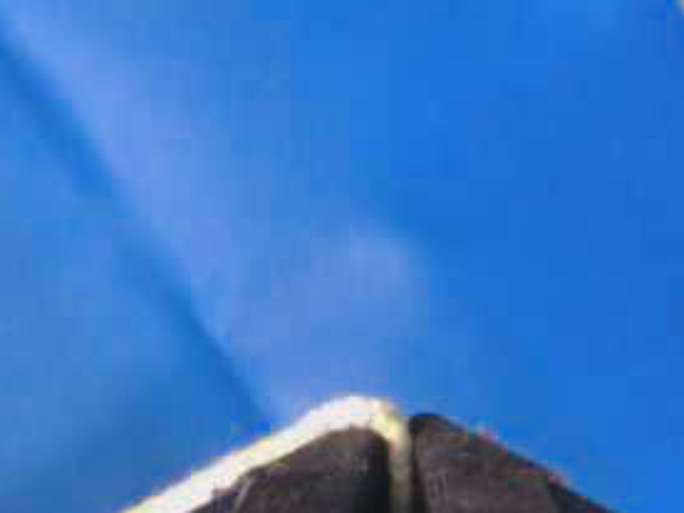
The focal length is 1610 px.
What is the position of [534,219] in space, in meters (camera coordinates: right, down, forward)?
(0.039, -0.008, 0.330)

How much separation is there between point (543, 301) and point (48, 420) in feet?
0.337

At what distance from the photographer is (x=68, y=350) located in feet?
1.094

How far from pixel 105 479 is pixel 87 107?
8.6 centimetres

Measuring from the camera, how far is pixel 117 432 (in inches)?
12.76

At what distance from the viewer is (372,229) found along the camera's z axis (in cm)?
33.3

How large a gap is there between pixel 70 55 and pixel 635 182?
12.8 cm

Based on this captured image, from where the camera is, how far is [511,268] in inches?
12.81

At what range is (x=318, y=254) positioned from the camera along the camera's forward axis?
33.2 cm

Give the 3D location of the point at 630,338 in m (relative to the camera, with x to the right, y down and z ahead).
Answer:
(0.057, 0.016, 0.317)

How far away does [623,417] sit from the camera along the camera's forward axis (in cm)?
30.9

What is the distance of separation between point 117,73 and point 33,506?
0.325 ft

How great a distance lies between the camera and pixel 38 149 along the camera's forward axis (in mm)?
356

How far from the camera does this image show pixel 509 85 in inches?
13.58

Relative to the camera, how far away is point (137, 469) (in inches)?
12.59

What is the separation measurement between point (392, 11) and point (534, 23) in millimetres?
31

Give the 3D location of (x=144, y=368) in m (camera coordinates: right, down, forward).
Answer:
(-0.040, 0.023, 0.330)

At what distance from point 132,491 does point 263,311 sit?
4.5 centimetres
